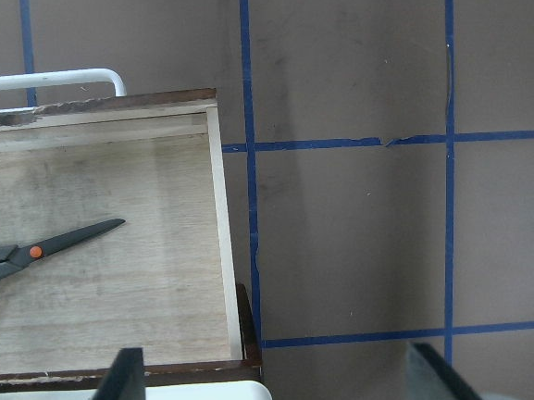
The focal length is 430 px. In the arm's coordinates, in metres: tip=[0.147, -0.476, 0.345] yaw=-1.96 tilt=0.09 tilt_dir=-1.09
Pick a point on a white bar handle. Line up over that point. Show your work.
White bar handle: pixel (93, 75)
Going straight down, the gripper lands at: (236, 236)
Offset right in the picture ≈ -0.120 m
Offset up in the picture ≈ 0.153 m
Picture right, in the arm's axes = (cos(yaw), sin(yaw)) = (cos(-1.96), sin(-1.96)) = (-0.379, -0.925)
Picture up, in the arm's axes = (-sin(yaw), cos(yaw)) = (0.925, -0.379)
Move = offset right × picture right + offset up × picture up = -0.120 × (-0.379, -0.925) + 0.153 × (0.925, -0.379) = (0.187, 0.053) m
New position = tip + move = (0.147, -0.476) + (0.187, 0.053) = (0.334, -0.423) m
Length of the move = √(0.187² + 0.053²) = 0.194 m
Lined up before the move (within 0.02 m)? 0.194 ≥ 0.02, so no
